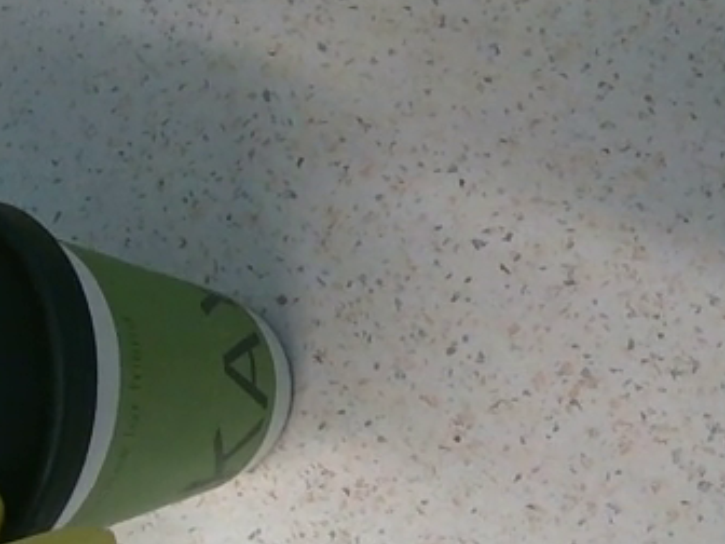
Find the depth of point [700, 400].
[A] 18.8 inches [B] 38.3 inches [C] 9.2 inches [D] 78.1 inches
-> C
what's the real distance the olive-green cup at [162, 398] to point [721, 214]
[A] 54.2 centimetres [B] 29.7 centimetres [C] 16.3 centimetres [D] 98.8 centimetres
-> C
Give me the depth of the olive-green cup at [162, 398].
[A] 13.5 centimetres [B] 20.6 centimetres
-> B
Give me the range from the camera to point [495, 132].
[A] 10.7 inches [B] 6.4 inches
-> A
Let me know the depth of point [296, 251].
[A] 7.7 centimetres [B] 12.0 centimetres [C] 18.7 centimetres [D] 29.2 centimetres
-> D
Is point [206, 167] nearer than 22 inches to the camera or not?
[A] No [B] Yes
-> B
